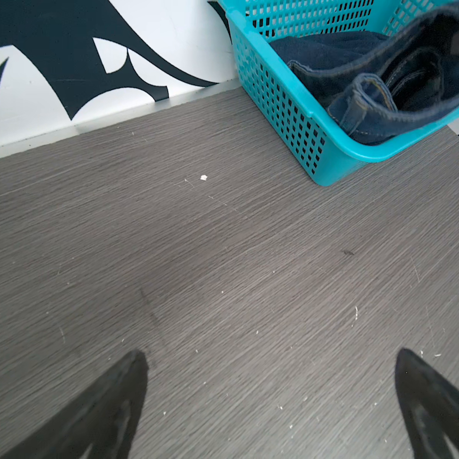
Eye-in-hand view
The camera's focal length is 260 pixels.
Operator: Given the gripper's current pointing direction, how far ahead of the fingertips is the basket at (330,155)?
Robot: 19.2 centimeters.
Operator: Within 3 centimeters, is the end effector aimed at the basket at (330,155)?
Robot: No.
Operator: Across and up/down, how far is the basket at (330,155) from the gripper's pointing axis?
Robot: 6.6 centimeters right; 2.7 centimeters up.
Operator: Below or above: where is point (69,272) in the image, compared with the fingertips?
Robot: Above.
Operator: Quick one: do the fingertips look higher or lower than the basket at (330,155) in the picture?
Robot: Lower.
